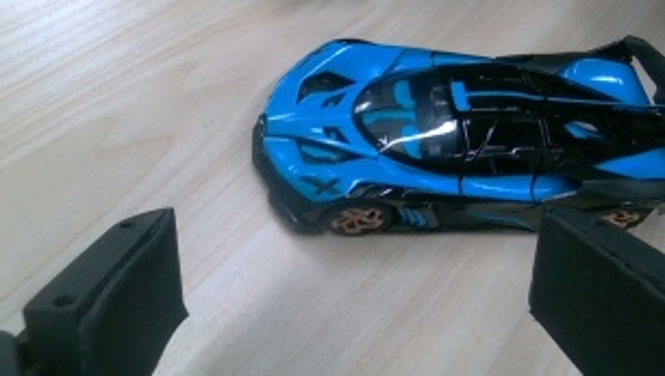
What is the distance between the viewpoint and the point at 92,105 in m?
0.169

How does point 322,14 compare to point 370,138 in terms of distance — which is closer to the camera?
point 370,138

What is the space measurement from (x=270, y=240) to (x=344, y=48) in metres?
0.072

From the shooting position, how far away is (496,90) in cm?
15.6

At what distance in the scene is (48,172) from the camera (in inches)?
6.03

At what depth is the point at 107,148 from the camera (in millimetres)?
161

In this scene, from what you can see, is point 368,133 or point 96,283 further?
point 368,133

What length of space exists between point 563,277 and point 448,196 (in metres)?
0.068

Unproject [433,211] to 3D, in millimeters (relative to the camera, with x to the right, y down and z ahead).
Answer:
(32, 8, 151)

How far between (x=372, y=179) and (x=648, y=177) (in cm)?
9.0

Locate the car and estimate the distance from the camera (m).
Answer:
[481, 144], 0.151 m

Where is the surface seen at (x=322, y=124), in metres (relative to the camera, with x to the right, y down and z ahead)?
(-0.003, -0.020, 0.155)

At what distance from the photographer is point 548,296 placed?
83 millimetres

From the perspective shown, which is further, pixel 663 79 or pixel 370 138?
pixel 663 79

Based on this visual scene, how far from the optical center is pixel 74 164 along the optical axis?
156mm

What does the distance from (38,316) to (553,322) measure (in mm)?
80

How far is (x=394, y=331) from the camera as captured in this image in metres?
0.146

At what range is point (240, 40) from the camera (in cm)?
19.7
